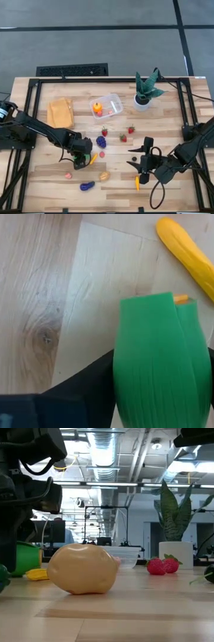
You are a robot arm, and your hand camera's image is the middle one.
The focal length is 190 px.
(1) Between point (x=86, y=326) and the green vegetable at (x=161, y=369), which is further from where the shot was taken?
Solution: Point (x=86, y=326) is further away.
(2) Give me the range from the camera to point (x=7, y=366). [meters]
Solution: Its depth is about 0.110m.
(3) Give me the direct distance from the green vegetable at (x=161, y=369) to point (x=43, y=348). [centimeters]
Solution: Roughly 6.6cm.
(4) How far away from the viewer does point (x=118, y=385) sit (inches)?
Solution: Maybe 3.1in.
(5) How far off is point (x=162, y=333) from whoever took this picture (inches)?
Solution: 2.9in, roughly.
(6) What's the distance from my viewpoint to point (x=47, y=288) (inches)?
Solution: It's about 4.2in away.
